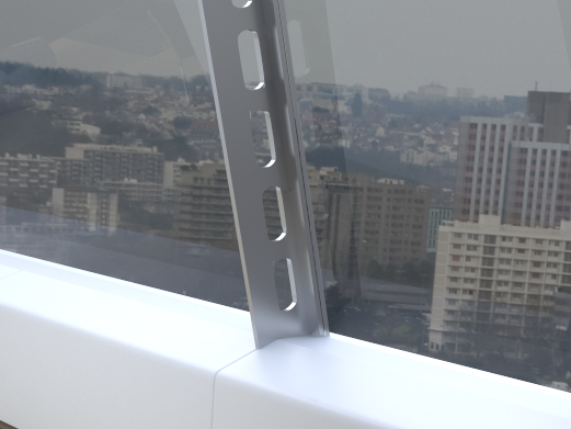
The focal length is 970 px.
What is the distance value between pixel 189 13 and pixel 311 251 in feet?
3.53

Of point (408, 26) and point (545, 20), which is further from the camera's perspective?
point (408, 26)

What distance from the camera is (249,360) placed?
12.3 ft

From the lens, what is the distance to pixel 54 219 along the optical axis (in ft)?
17.4

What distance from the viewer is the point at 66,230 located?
5250mm

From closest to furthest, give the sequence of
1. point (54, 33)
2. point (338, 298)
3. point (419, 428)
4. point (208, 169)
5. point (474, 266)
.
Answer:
point (419, 428), point (474, 266), point (338, 298), point (208, 169), point (54, 33)

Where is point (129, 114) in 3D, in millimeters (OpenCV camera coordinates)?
(-699, -448, 4522)

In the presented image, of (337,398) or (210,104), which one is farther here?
(210,104)

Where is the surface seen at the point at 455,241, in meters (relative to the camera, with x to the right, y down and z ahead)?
(0.59, 0.09, 3.35)

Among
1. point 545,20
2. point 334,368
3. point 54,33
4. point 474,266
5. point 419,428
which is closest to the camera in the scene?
point 545,20

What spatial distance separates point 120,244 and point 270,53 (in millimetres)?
1613

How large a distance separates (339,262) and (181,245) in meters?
1.00

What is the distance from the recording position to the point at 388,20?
10.8 feet

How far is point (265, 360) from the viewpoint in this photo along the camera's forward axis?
12.2ft

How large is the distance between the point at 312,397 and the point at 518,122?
118 cm

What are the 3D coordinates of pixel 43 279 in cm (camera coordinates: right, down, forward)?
(-123, 33, 508)

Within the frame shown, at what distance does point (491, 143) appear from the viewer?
10.3ft

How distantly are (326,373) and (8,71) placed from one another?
2.61m

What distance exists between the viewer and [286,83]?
371cm

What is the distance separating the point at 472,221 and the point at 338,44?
31.3 inches

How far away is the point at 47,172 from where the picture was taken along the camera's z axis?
205 inches

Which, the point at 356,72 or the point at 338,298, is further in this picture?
the point at 338,298

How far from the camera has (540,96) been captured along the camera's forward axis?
2.94 meters
